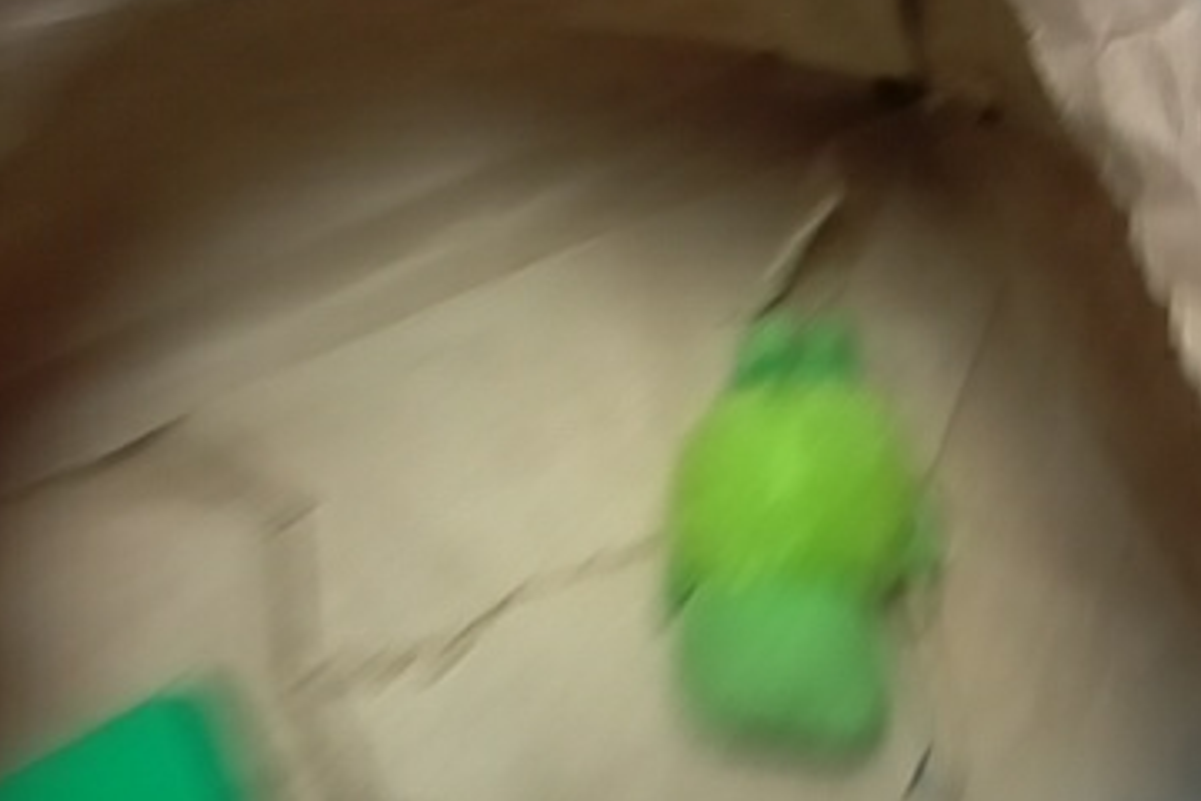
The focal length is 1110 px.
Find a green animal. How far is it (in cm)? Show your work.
Pixel: (798, 518)
Endpoints: (672, 512), (932, 555)
Span in the image = sqrt((932 - 672)**2 + (555 - 512)**2) = 264 px
Physical span ~ 4.7 cm
Depth = focal length * physical span / span in the image = 1110 * 4.7 / 264 = 19.8 cm
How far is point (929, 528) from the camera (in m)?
0.197
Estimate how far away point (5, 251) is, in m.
0.191
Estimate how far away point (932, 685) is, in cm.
20.0
